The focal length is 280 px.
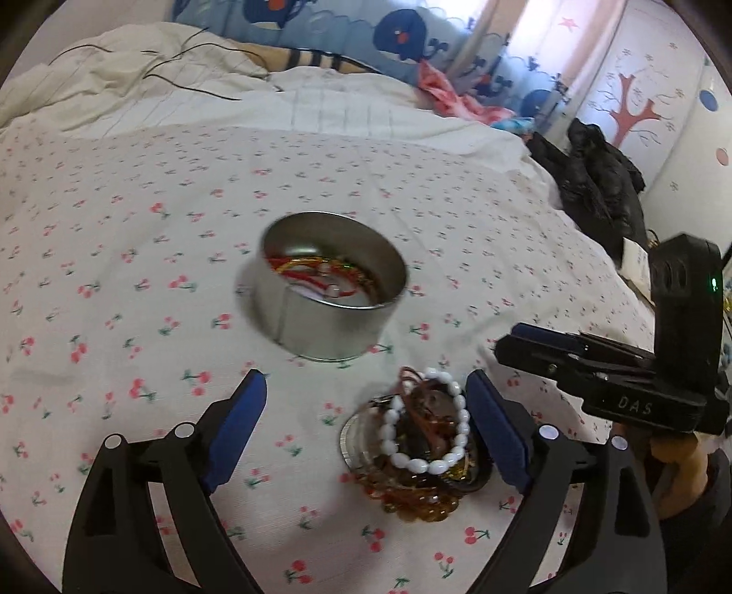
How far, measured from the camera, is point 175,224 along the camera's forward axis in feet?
0.638

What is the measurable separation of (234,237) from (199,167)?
0.430 ft

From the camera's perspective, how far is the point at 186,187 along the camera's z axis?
0.224 meters

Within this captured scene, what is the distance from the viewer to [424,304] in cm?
23.3

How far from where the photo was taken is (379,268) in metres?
0.214

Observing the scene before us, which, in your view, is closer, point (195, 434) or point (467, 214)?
point (195, 434)

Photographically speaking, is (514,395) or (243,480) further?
(514,395)

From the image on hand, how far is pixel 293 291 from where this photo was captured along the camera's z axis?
0.141 metres

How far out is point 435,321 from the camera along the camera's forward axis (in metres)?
0.222

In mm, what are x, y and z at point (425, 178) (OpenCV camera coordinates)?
(99, -191, 418)

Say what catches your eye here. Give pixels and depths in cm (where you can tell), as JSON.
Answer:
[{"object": "small round lid", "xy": [350, 441], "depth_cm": 14.4}, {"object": "round metal tin", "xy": [332, 293], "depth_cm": 20.6}, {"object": "white bead bracelet", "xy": [430, 430]}, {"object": "cherry-print bed sheet", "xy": [137, 274], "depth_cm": 15.3}]

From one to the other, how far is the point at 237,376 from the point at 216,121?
1.406ft

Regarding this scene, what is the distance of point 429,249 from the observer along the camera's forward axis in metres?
0.286

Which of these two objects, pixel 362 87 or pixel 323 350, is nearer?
pixel 323 350

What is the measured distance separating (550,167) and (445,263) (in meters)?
0.883

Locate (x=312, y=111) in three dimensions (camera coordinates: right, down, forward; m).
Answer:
(-0.104, -0.374, 0.469)

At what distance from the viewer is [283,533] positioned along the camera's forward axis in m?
0.097

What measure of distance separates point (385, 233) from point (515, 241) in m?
0.226
